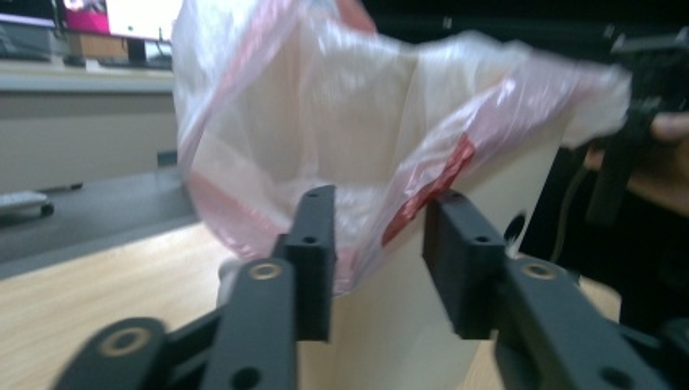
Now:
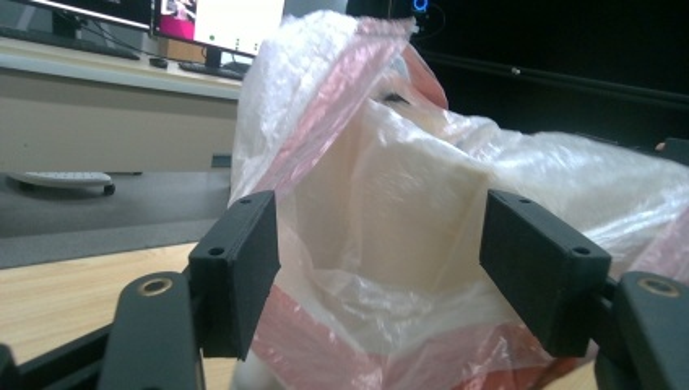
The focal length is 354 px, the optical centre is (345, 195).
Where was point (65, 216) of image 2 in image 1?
[1, 246]
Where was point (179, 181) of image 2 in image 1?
[125, 188]
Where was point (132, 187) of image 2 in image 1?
[73, 203]
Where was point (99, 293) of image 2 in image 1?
[61, 300]
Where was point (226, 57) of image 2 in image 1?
[151, 48]
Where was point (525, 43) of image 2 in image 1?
out of view
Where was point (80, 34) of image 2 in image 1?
out of view
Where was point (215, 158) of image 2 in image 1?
[160, 157]
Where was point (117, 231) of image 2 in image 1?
[67, 250]
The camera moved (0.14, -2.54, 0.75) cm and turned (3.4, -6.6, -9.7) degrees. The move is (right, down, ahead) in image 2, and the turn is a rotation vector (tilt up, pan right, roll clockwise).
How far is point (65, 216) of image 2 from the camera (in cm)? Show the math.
Same point in image 1: (1, 246)
Lens distortion: small
Corrected for the turn = (1, 246) rotated by (-3.4, 6.6, 9.7) degrees = (66, 211)
Shift in y = 211 - 216 = -5 px, too small to triangulate
Depth by eye: about 155.1 cm
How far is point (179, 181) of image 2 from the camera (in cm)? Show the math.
Same point in image 1: (125, 188)
Lens distortion: small
Corrected for the turn = (125, 188) rotated by (-3.4, 6.6, 9.7) degrees = (180, 177)
Shift in y = 177 - 181 = -4 px, too small to triangulate
Depth by eye: about 217.5 cm
